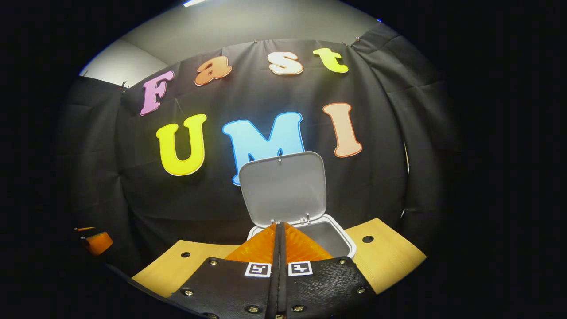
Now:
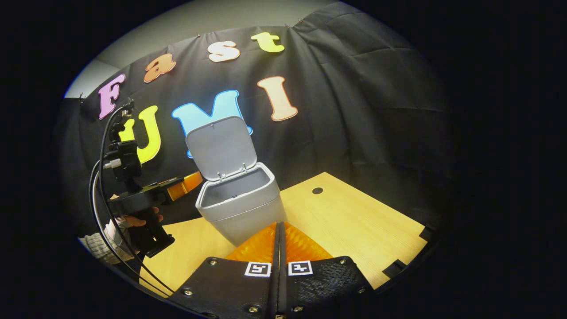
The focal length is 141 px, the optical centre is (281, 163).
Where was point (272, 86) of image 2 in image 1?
[338, 114]
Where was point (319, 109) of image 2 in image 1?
[383, 146]
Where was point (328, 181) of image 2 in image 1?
[379, 229]
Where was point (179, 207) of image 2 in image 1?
[208, 229]
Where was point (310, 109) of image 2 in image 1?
[374, 146]
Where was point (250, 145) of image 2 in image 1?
[321, 193]
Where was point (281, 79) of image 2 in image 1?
[348, 106]
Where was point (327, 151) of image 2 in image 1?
[384, 194]
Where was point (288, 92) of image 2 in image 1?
[354, 123]
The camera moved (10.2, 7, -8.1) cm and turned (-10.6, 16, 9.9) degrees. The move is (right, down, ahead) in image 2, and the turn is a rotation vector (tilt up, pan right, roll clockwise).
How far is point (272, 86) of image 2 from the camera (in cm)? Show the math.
Same point in image 1: (338, 114)
Lens distortion: too large to triangulate
Depth ≈ 66.7 cm
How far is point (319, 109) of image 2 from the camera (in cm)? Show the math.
Same point in image 1: (383, 146)
Lens distortion: too large to triangulate
Depth ≈ 77.6 cm
